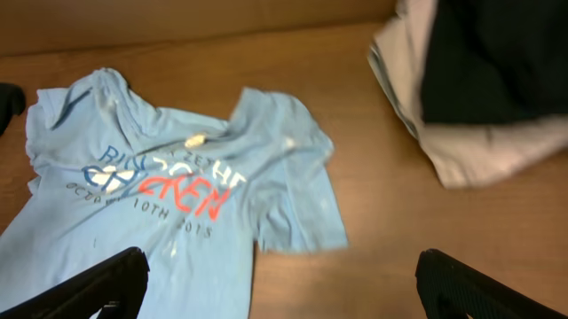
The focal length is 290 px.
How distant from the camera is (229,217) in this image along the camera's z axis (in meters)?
0.415

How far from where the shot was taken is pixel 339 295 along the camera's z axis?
36.3 cm

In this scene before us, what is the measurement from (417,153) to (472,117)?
123 millimetres

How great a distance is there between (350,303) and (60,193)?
1.580 feet

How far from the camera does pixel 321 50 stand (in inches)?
18.58

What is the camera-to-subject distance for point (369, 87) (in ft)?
1.442

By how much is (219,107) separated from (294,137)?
0.457 feet

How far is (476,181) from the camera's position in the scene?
353mm

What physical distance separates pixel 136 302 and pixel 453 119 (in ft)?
1.004

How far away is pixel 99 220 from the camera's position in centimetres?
44.7

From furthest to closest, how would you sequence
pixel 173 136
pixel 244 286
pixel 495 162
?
1. pixel 173 136
2. pixel 244 286
3. pixel 495 162

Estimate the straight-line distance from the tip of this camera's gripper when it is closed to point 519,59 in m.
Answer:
0.299

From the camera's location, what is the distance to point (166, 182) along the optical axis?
447mm

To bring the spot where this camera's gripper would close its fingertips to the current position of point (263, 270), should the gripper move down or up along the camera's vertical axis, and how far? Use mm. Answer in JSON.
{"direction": "down", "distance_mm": 117}

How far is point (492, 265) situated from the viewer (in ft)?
1.134

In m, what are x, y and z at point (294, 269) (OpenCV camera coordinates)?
(0.017, 0.148, 0.381)

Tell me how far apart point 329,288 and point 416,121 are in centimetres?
23.4

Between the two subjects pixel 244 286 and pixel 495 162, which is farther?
pixel 244 286

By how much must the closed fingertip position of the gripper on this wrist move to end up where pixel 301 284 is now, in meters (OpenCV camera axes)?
(0.026, 0.130, 0.279)

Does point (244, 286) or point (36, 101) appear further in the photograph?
point (36, 101)

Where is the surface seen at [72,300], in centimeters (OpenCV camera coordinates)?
(-4.6, 3.1, 6.2)

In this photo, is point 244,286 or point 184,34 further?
point 184,34

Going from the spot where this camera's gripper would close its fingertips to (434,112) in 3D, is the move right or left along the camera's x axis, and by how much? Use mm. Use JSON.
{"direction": "right", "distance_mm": 155}

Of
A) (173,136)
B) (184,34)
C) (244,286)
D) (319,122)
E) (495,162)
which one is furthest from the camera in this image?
(184,34)

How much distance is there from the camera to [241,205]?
0.417 m

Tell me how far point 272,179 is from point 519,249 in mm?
321

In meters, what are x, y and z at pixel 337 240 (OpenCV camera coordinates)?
(0.075, 0.110, 0.382)
